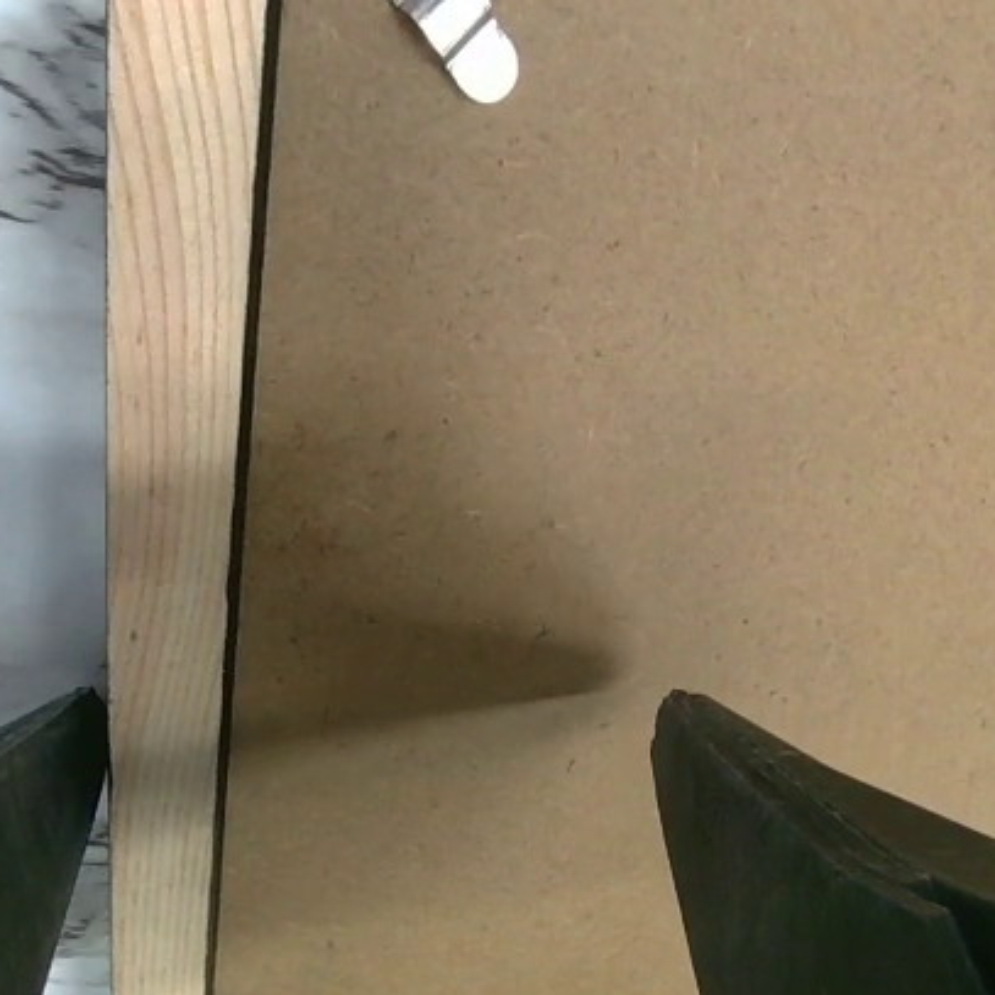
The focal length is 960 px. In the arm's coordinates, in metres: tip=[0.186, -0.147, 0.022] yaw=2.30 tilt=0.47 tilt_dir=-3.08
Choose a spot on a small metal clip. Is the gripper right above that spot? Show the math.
Small metal clip: pixel (480, 59)
Spot straight below the gripper: (372, 695)
Gap right in the image ~ 0.017 m
Gap up in the image ~ 0.089 m
Image right, in the arm's axes = (cos(yaw), sin(yaw)) = (cos(2.30), sin(2.30)) = (-0.666, 0.746)
Image up, in the arm's axes = (-sin(yaw), cos(yaw)) = (-0.746, -0.666)
Move = gap right * image right + gap up * image up = 0.017 * (-0.666, 0.746) + 0.089 * (-0.746, -0.666) = (-0.078, -0.047) m
Target = tip + move = (0.186, -0.147) + (-0.078, -0.047) = (0.108, -0.194) m
Distance to move = sqrt((-0.078)**2 + (-0.047)**2) = 0.091 m
Lined up (within 0.02 m)? 0.091 >= 0.02, so no
